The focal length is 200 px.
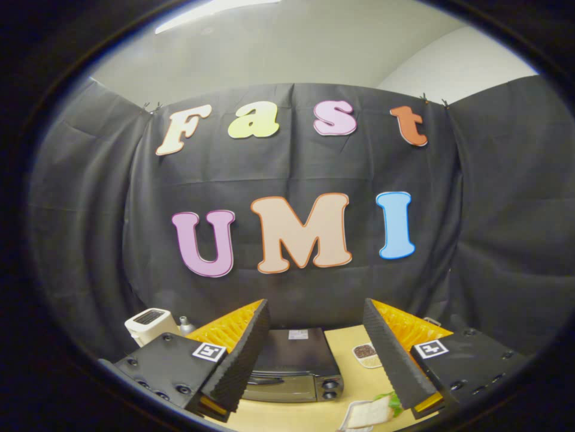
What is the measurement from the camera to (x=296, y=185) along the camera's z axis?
73.9 centimetres

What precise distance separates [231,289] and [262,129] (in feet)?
2.527

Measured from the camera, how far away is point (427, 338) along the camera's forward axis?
6.3 cm

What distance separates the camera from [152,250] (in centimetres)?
73.8

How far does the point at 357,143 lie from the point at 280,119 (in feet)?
1.193

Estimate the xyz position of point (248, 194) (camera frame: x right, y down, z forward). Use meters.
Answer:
(-0.149, -0.093, 0.738)

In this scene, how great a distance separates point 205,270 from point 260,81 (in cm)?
257.5

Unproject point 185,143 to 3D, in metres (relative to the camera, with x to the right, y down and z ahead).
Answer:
(-0.490, -0.384, 0.775)

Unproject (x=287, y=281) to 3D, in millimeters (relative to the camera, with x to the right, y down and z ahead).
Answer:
(-7, 284, 716)

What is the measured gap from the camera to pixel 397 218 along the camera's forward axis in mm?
721

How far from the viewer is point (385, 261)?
28.09 inches

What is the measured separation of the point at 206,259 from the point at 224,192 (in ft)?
1.032

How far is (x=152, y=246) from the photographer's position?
0.739 m

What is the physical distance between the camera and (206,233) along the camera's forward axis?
74.2 cm

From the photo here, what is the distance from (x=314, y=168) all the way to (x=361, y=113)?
0.425 meters

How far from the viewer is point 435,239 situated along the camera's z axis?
2.345 ft

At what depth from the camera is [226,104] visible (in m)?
0.799

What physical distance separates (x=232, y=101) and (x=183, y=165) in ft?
1.405
